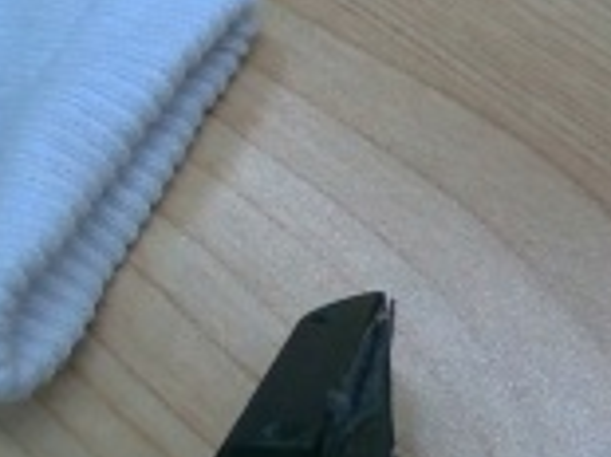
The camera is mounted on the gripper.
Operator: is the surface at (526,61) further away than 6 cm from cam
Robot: Yes
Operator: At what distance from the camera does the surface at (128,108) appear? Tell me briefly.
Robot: The depth at the surface at (128,108) is 12.7 cm.
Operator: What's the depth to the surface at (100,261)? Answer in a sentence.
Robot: The distance between the camera and the surface at (100,261) comes out to 12.8 cm.
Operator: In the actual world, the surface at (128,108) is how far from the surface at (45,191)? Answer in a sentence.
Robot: As the crow flies, the surface at (128,108) to the surface at (45,191) is 1.6 cm.
